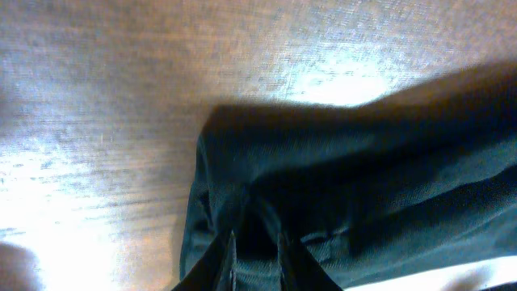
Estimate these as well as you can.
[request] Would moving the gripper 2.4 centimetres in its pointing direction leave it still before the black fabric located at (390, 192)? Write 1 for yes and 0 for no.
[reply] 1
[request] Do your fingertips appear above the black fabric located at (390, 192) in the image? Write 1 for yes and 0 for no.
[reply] 0
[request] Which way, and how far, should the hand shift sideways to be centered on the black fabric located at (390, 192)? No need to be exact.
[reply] right 7 centimetres
